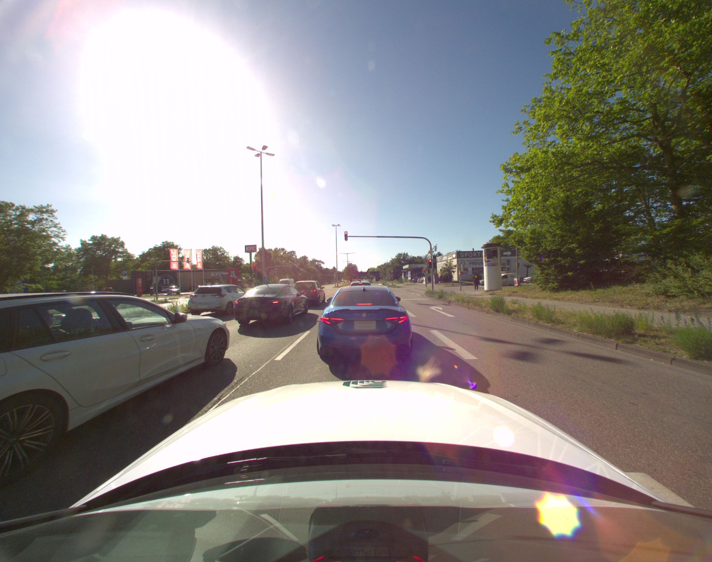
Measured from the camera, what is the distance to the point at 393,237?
24813 millimetres

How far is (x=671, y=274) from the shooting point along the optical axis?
31.2ft

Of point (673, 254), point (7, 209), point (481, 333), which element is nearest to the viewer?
point (481, 333)

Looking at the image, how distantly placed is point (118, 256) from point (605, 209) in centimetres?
10623

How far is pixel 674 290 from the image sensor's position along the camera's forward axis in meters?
8.94

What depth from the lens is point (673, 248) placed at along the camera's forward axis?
9884mm

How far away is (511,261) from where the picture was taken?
180 ft

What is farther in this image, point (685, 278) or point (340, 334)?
point (685, 278)

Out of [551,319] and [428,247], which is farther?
[428,247]

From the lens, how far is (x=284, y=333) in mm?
7883

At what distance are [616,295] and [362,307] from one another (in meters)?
12.3

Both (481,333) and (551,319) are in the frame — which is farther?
(551,319)

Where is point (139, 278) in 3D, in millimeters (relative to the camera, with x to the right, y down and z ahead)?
(-43679, -113, 52556)

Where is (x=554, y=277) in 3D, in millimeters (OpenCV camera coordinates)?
(10713, -101, 14736)

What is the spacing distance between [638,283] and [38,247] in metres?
39.6

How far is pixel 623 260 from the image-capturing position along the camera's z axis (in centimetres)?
1341

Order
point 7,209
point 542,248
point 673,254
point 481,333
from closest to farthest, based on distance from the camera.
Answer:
1. point 481,333
2. point 673,254
3. point 542,248
4. point 7,209

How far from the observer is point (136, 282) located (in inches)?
2042

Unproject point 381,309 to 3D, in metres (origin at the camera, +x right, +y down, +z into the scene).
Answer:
(0.37, 0.53, 4.69)

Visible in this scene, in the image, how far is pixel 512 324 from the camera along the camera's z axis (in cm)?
885

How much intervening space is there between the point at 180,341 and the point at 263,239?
2365cm

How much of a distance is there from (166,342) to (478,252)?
58.0 m

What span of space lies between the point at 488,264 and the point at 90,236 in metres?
105
